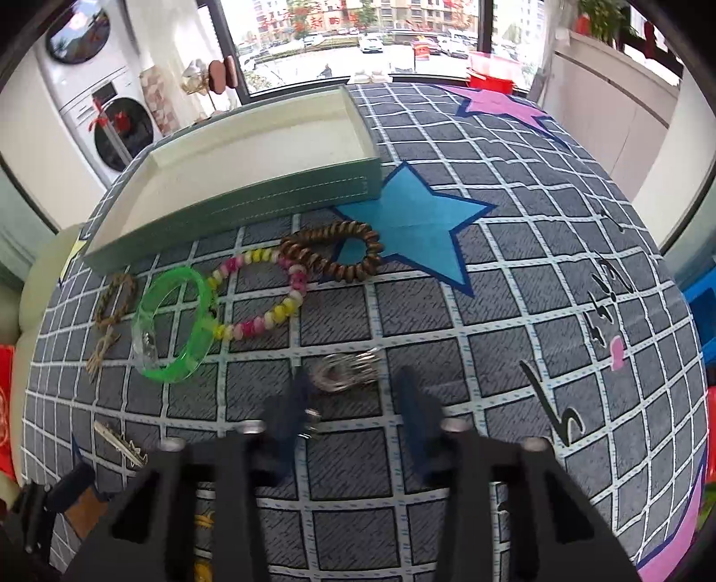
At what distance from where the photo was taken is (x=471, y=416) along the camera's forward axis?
0.374 ft

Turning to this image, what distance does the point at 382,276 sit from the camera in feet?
0.513

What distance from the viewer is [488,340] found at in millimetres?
130

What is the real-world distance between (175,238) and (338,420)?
18.4 cm

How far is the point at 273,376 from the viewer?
0.134 metres

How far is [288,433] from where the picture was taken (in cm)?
7.6

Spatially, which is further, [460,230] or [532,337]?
[460,230]

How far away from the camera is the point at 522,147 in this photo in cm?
22.0

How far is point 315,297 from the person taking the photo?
154mm

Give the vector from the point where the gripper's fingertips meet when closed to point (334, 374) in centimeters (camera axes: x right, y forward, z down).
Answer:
(-0.9, 0.1, -0.3)

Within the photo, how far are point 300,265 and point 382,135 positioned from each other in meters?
0.182

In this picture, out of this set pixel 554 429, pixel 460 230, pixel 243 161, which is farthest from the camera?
pixel 243 161

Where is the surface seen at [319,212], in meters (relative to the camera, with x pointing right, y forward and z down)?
(-0.022, 0.189, -0.066)

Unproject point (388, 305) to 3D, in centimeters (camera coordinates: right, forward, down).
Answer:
(2.0, 14.7, 0.0)

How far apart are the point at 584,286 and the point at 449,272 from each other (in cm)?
10.4

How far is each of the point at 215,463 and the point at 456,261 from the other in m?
0.156

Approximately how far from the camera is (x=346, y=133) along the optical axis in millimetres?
246

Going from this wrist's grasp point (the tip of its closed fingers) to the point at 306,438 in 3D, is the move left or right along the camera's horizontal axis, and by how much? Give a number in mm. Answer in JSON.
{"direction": "left", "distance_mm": 22}

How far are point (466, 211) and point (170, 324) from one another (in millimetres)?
221

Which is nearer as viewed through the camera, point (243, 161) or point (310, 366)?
point (310, 366)

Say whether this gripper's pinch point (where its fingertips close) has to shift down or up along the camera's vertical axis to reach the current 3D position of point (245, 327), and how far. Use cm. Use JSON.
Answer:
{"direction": "up", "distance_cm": 2.5}

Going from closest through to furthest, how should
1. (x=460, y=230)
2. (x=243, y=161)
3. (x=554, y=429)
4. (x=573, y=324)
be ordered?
1. (x=554, y=429)
2. (x=573, y=324)
3. (x=460, y=230)
4. (x=243, y=161)

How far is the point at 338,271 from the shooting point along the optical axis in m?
0.151

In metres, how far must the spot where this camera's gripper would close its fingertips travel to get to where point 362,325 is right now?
0.030

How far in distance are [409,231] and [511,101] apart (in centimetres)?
38.8

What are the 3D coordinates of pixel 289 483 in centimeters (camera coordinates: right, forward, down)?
(-2.9, 10.7, 8.3)

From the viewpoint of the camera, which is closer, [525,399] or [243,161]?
[525,399]
